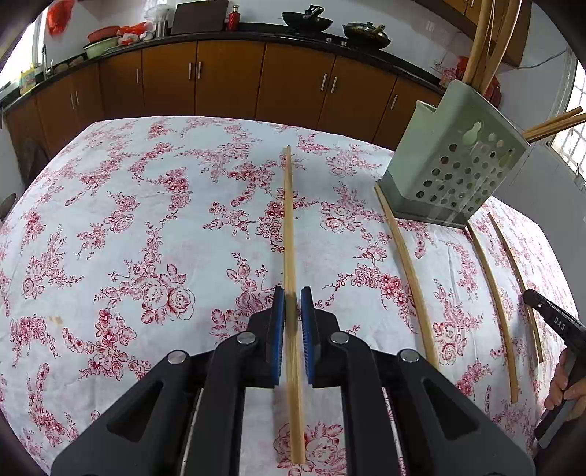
Range to the point at (361,127)? 1.24 metres.
What's the camera's distance to the point at (280,192)? 0.19 metres.
Which one is less deep in the scene, the point at (149,71) or the point at (295,147)? The point at (295,147).
depth from camera for the point at (412,318) 0.14 metres.
How far from the camera would you say the point at (236,97) is? 1.09 metres.
What's the camera's distance to the point at (359,184)? 0.22 metres.
